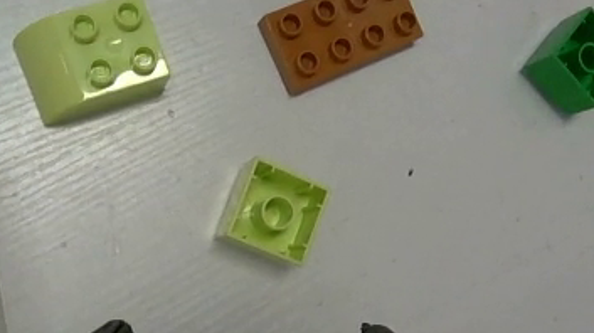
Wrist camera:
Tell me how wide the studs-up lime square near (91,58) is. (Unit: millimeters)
approximately 34 mm
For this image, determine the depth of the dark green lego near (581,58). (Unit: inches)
approximately 11.6 in
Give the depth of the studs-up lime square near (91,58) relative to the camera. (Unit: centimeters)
approximately 22.9 cm
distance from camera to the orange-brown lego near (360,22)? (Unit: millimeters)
approximately 268 mm
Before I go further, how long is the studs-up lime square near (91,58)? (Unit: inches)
approximately 1.9 in
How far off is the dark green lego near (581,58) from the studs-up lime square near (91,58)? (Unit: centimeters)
approximately 21.4 cm
